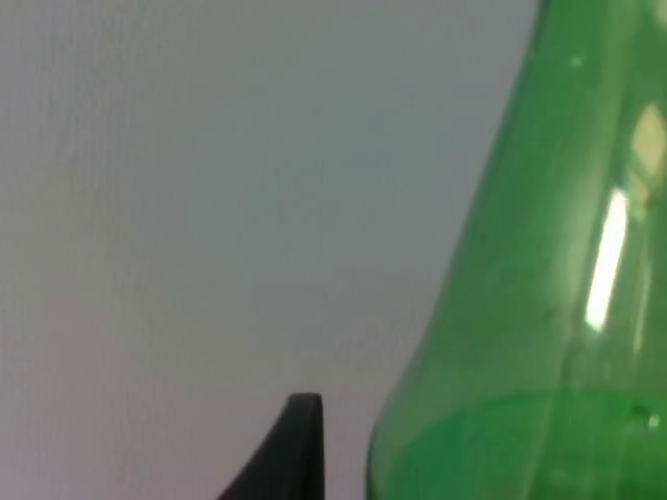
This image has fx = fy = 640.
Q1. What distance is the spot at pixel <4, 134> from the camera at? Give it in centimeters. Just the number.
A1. 21.8

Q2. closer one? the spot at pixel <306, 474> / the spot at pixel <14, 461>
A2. spot at pixel <306, 474>

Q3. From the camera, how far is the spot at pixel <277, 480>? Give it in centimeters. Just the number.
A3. 8.5

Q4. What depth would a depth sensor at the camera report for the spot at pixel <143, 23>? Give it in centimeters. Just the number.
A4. 21.0

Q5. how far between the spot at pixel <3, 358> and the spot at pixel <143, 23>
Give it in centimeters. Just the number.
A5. 13.8

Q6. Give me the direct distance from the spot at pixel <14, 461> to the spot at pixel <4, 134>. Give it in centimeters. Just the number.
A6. 13.6

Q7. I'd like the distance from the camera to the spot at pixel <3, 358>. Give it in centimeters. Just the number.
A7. 24.9

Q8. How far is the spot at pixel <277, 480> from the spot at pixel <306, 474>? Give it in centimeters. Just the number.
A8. 1.5

